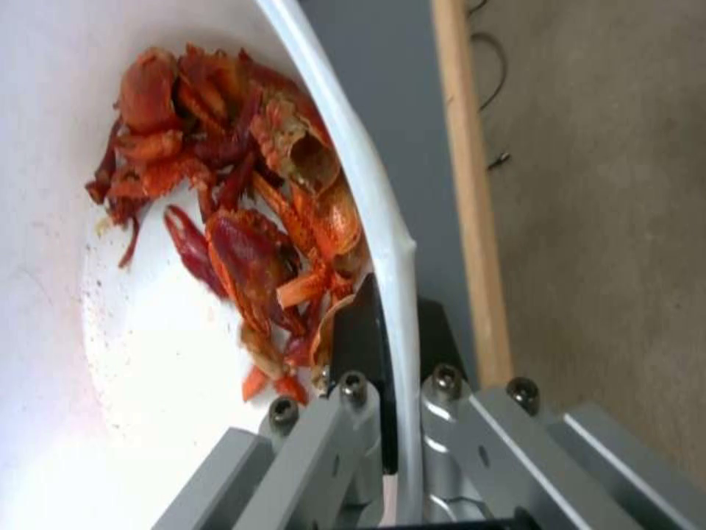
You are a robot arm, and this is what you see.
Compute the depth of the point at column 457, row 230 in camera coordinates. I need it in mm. 264 mm.
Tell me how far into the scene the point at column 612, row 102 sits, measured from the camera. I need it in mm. 790 mm.
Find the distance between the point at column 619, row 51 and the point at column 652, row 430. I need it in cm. 60.9 cm.
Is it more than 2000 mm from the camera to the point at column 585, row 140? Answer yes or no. No.
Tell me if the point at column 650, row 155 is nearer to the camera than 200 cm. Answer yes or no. Yes.
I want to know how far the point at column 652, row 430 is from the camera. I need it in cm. 71.2 cm.
